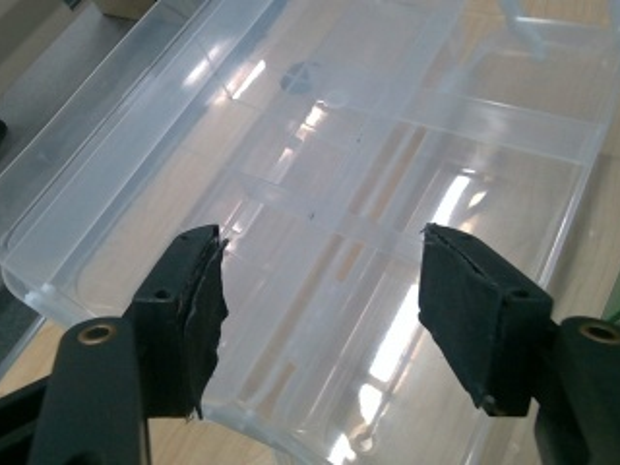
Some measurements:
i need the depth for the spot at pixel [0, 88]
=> 1090 mm
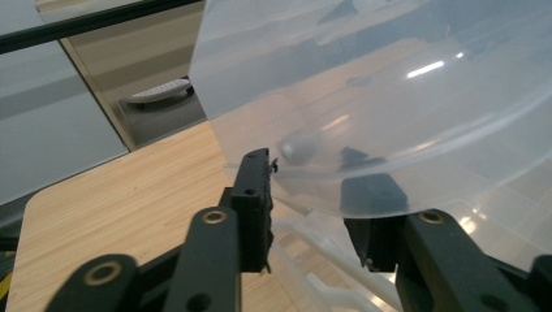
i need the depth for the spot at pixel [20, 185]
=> 1211 mm
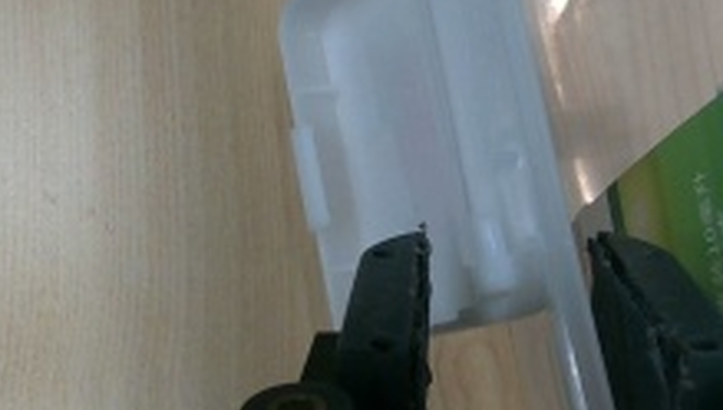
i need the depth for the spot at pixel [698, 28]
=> 189 mm
